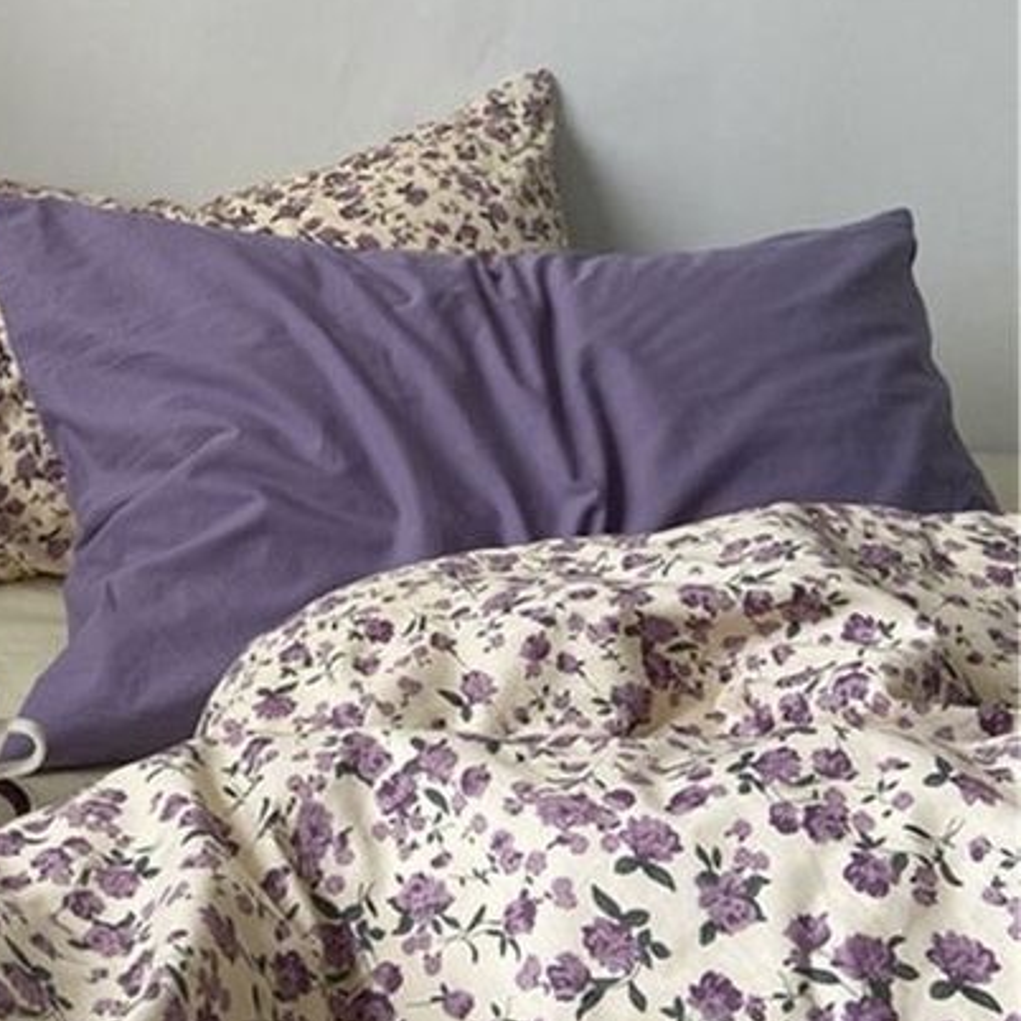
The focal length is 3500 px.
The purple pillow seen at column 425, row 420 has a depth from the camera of 2.40 m.
